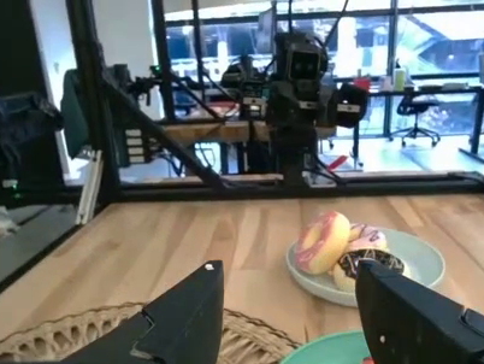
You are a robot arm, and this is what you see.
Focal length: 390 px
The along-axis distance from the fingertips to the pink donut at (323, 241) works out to 31.8 centimetres.
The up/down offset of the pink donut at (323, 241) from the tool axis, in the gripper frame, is 13.4 centimetres down.
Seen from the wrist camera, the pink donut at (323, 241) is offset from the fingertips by 6.1 centimetres right.
